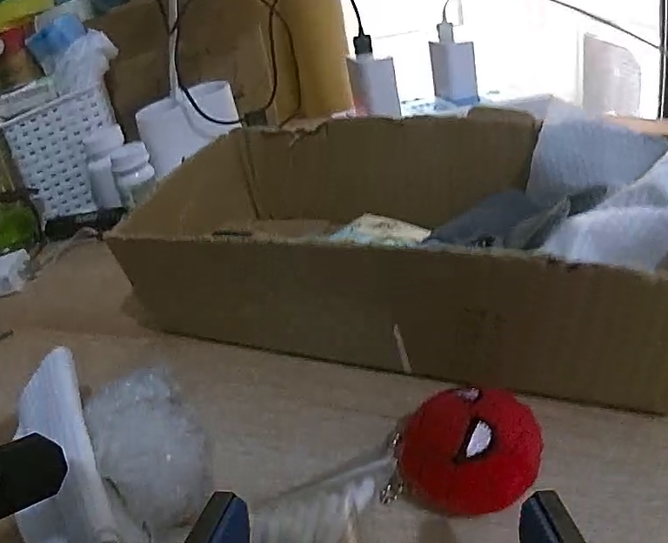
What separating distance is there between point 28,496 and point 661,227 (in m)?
0.23

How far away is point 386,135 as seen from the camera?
11.28 inches

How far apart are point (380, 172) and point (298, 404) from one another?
143 mm

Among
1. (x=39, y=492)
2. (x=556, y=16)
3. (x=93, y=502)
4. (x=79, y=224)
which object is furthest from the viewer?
(x=556, y=16)

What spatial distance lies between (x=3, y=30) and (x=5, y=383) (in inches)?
11.62

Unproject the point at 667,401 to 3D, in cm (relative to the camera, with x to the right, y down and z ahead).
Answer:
(12.0, 4.3, 16.2)

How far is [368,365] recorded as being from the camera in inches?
8.77

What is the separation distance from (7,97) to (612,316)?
1.539 ft

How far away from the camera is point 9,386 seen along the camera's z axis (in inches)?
10.73

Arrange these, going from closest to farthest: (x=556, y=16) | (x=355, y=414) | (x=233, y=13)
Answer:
(x=355, y=414)
(x=233, y=13)
(x=556, y=16)

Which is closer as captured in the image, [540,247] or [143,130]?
[540,247]

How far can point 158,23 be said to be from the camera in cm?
44.3

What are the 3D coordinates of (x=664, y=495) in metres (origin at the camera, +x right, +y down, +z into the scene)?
(0.109, 0.071, 0.142)

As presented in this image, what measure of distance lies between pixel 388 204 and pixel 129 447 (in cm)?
19.8

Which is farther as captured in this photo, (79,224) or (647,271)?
(79,224)

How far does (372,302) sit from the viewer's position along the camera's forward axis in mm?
192

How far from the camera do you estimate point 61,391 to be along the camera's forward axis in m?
0.19

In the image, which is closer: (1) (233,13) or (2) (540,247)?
(2) (540,247)

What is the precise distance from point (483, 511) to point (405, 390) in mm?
73

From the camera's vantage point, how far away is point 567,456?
16.6cm

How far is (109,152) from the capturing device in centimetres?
40.2

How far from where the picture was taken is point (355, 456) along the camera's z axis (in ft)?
0.62

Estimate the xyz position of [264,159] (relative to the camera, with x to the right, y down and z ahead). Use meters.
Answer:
(-0.043, -0.070, 0.328)
